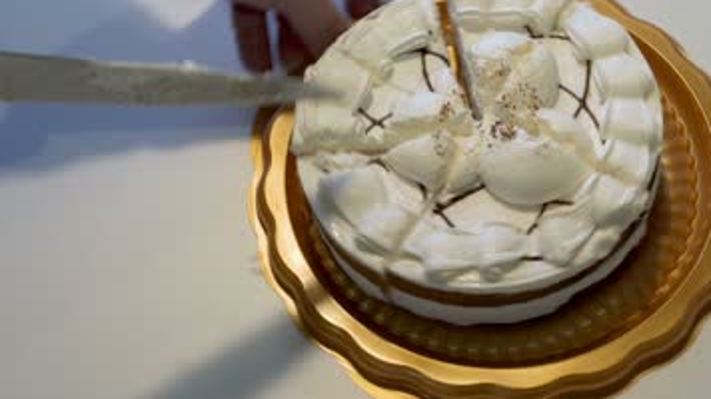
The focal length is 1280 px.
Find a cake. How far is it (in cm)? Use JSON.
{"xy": [480, 148], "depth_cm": 60.4}
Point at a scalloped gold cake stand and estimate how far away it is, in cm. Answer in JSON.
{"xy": [554, 342], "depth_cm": 61.5}
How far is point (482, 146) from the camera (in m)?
0.60
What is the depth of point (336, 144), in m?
0.62
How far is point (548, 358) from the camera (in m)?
0.61
